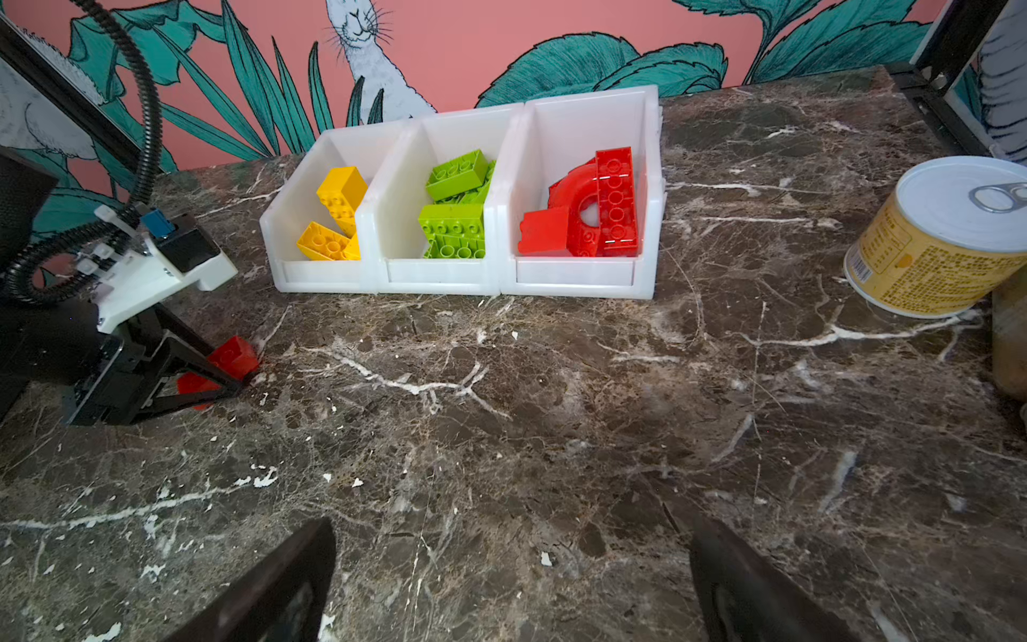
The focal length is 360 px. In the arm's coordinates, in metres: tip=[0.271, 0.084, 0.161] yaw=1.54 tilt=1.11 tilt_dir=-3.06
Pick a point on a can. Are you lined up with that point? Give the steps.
Can: at (911, 282)
Spot straight below the gripper: (564, 580)
Offset right in the image: about 0.239 m
Offset up in the image: about 0.147 m
Image right, in the arm's axes = (cos(yaw), sin(yaw)) = (cos(1.54), sin(1.54)) = (0.031, 1.000)
Image up, in the arm's axes = (-sin(yaw), cos(yaw)) = (-1.000, 0.031)
Move = offset right * image right + offset up * image up = 0.239 * (0.031, 1.000) + 0.147 * (-1.000, 0.031) = (-0.140, 0.244) m
Goal = tip + move = (0.271, 0.084) + (-0.140, 0.244) = (0.131, 0.328) m
Distance to move = sqrt((-0.140)^2 + 0.244^2) = 0.281 m
Lined up (within 0.02 m)? 0.281 >= 0.02, so no
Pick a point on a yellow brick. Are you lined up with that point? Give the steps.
Yellow brick: at (322, 244)
Spot straight below the gripper: (564, 580)
Offset right in the image: about -0.231 m
Offset up in the image: about 0.279 m
Image right, in the arm's axes = (cos(yaw), sin(yaw)) = (cos(1.54), sin(1.54)) = (0.031, 1.000)
Image up, in the arm's axes = (-sin(yaw), cos(yaw)) = (-1.000, 0.031)
Move = offset right * image right + offset up * image up = -0.231 * (0.031, 1.000) + 0.279 * (-1.000, 0.031) = (-0.286, -0.222) m
Goal = tip + move = (0.271, 0.084) + (-0.286, -0.222) = (-0.015, -0.138) m
Distance to move = sqrt((-0.286)^2 + (-0.222)^2) = 0.362 m
Lined up (within 0.02 m)? 0.362 >= 0.02, so no
